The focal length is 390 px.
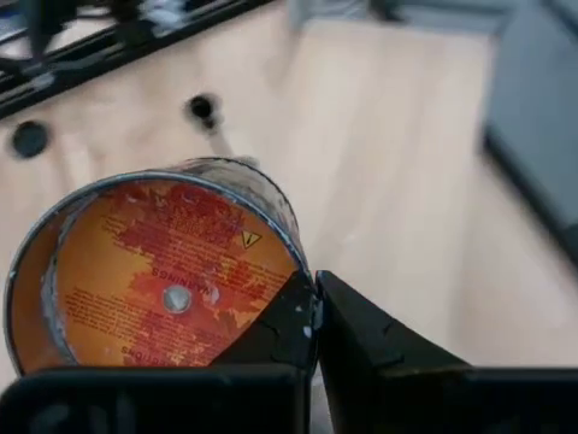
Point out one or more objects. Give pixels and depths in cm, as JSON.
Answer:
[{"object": "candle jar", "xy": [152, 280], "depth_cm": 12.6}]

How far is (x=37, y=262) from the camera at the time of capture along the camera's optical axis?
11.4cm

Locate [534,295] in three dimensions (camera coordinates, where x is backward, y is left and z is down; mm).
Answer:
(-453, -281, 91)

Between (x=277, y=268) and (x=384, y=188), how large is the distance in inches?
10.10

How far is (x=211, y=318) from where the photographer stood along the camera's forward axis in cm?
12.7

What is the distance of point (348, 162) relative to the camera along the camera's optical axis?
374 millimetres

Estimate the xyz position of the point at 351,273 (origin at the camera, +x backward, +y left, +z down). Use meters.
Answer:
(-0.335, -0.053, 0.048)

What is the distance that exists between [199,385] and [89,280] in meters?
0.106

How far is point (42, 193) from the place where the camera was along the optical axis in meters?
0.567

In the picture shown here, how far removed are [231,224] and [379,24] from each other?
15.37 inches

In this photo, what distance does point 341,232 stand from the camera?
0.349 metres

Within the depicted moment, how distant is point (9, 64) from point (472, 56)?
0.635 metres

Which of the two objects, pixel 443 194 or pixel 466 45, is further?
pixel 466 45

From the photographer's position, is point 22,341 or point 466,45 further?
point 466,45

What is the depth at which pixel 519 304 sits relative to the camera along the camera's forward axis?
1.480 feet

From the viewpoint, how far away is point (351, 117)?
1.283 ft

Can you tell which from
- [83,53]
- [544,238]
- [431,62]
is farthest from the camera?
[83,53]

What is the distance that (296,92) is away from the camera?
40.9 centimetres
